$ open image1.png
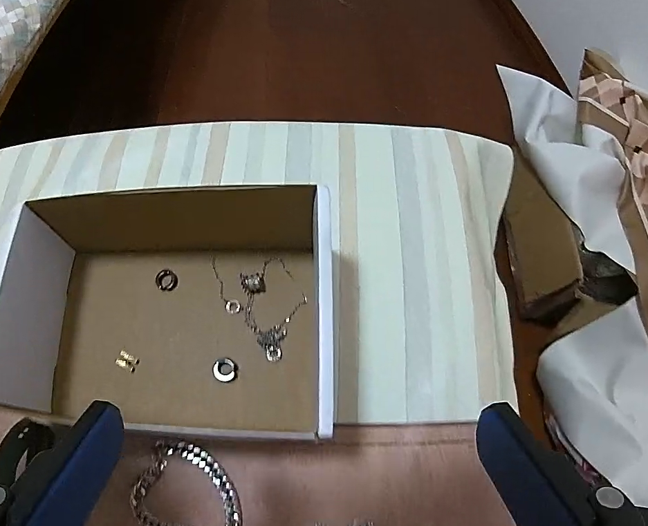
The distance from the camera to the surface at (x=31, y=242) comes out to 21.0cm.
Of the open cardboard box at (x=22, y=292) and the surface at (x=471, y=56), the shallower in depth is the open cardboard box at (x=22, y=292).
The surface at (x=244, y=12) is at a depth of 107.7cm.
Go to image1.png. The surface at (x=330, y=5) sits 109.9cm from the camera.
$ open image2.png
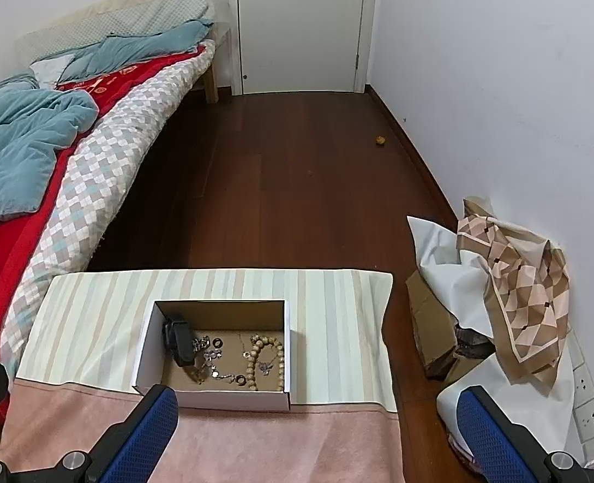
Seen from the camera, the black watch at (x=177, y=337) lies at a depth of 38.3cm.
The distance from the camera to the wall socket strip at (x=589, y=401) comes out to 46.8cm.
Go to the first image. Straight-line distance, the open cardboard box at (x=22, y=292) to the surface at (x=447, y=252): 26.5cm.
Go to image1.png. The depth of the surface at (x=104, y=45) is 102.3cm.
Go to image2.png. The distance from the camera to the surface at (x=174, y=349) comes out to 40.1cm.
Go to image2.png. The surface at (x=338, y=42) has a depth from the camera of 200.1cm.
